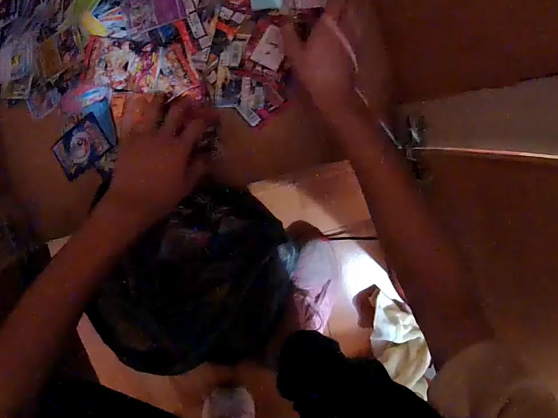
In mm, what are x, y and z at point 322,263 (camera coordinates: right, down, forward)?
(72, 90, 577)

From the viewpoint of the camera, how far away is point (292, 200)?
23.83 inches

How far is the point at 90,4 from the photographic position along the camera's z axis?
1.226ft

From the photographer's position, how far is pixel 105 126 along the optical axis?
0.43m

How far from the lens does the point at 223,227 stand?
1.535 feet

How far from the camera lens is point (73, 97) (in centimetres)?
41.2

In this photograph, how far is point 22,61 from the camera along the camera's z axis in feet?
1.26

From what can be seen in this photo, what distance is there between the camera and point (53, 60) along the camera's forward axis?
39.3 centimetres

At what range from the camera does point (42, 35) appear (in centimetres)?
38.0

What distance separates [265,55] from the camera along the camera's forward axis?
43.3cm
